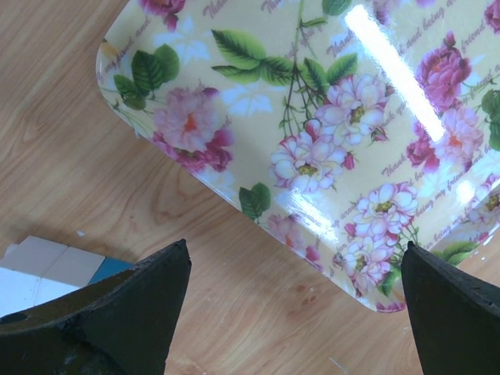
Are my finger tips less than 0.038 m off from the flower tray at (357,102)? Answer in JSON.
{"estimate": false}
